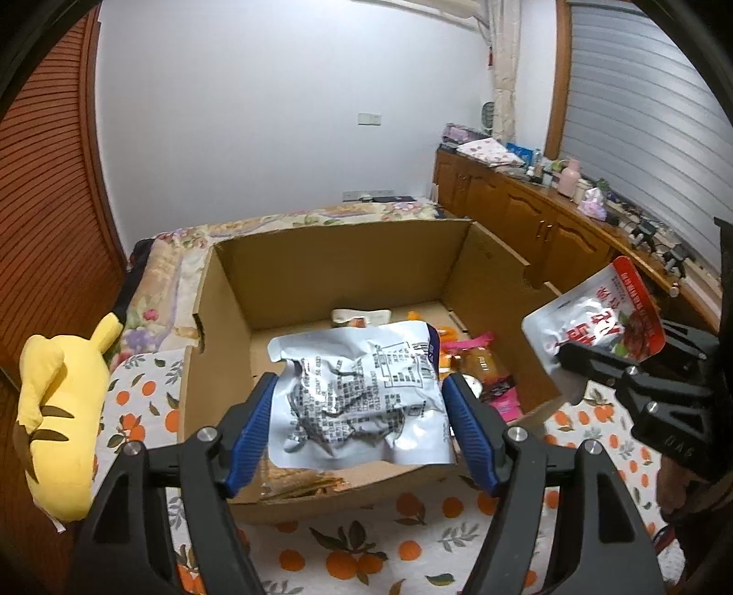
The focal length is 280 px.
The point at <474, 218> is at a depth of 1.799 m.
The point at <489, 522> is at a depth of 0.170 m.
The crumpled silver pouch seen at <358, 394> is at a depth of 0.101 m.
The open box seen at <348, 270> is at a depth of 0.320 m.
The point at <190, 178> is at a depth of 1.507 m.
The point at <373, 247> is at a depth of 0.312 m.
